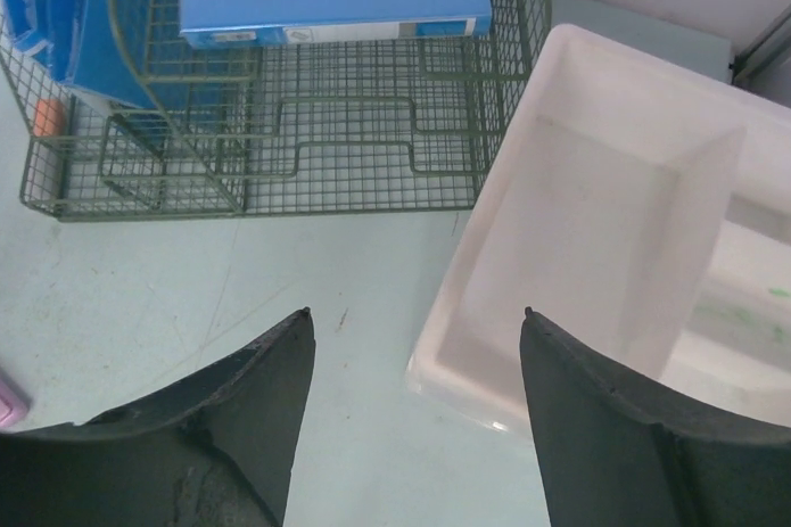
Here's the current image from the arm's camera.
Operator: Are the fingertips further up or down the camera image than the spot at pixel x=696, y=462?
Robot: The fingertips are further up in the camera image.
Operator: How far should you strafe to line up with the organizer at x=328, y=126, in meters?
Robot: It's 0.093 m left.
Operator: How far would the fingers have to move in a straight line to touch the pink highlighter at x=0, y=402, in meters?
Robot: About 0.434 m.
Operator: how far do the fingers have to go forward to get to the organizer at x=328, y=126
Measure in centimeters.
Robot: Approximately 34.0 cm.
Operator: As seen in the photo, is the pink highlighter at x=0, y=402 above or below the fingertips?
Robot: The pink highlighter at x=0, y=402 appears below the fingertips in the photo.
